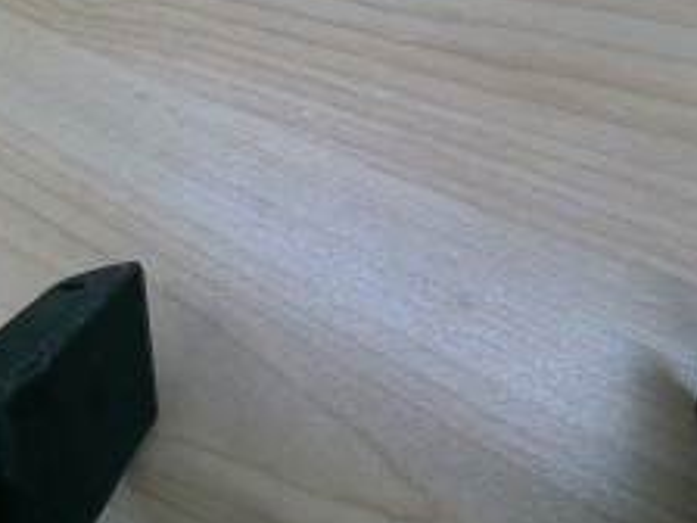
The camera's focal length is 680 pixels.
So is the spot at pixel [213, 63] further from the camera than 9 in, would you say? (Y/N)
N
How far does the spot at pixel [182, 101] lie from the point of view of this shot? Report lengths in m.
0.128 m
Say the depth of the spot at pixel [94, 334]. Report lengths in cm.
7.5 cm
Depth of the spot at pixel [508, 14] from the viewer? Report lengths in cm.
13.8 cm
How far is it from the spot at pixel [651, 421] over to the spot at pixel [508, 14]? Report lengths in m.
0.085 m
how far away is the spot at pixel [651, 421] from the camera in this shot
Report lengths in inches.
3.9 in
